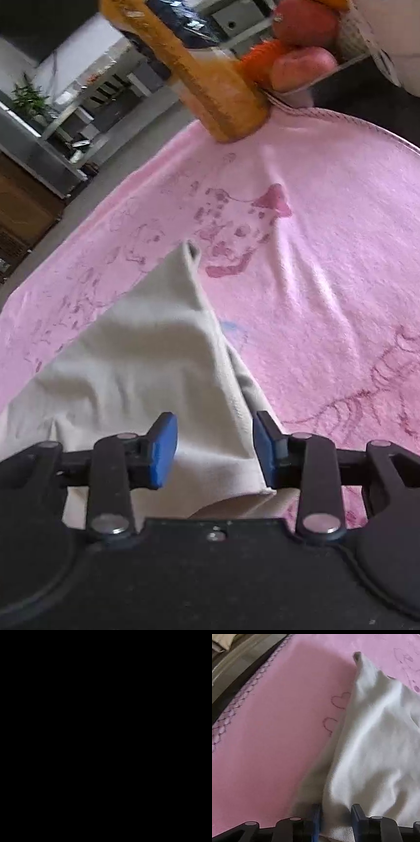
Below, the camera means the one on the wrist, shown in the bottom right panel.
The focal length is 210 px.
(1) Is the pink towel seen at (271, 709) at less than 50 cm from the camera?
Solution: yes
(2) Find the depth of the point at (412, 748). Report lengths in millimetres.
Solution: about 206 mm
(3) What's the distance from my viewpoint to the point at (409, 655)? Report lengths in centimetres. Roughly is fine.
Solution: about 38 cm
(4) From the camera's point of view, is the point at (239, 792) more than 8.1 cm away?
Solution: yes
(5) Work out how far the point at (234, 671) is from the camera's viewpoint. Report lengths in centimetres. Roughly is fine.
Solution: about 21 cm
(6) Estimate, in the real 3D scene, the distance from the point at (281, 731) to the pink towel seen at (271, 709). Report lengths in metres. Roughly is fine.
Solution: about 0.03 m
